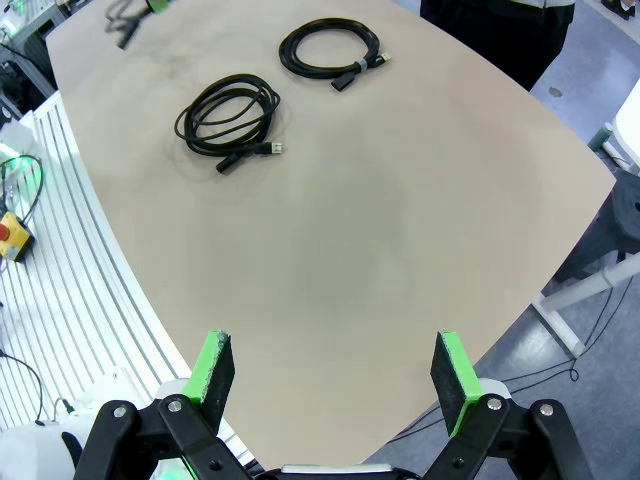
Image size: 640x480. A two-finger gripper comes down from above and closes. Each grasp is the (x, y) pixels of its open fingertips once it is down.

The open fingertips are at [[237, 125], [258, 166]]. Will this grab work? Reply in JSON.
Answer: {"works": true}

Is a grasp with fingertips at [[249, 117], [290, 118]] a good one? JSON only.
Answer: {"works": true}

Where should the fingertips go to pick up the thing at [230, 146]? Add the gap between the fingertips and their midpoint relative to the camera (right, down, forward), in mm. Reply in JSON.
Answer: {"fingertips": [[175, 140], [226, 125]], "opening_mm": 77, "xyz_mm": [-165, -157, 461]}

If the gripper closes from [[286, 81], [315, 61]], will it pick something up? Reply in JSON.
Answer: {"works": true}

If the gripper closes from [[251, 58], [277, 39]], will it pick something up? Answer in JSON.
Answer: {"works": false, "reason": "misses"}

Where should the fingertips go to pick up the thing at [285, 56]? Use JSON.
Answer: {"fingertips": [[345, 59], [378, 79]]}

